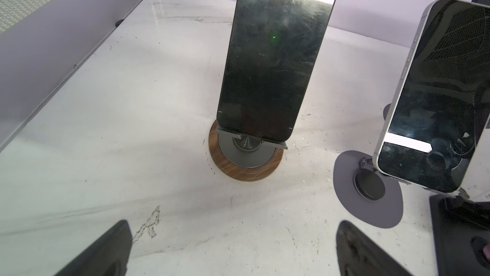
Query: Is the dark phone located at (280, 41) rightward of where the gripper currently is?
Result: yes
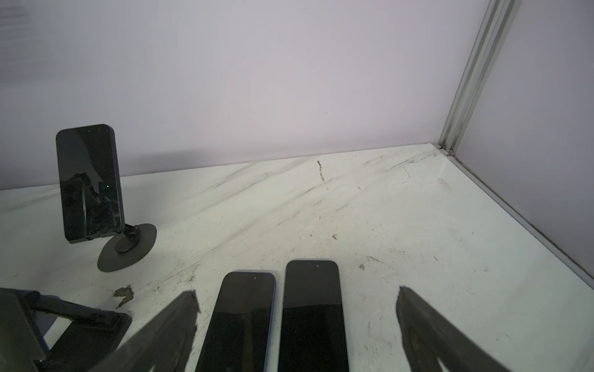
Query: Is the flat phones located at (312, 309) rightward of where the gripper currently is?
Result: yes
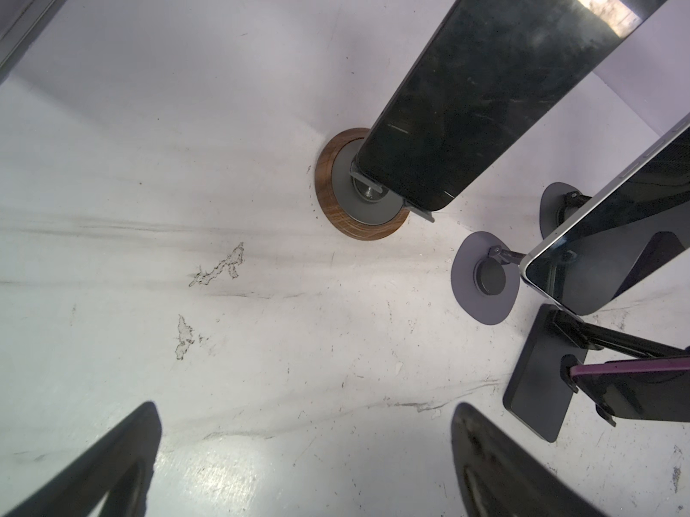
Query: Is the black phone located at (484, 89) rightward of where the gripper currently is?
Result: yes
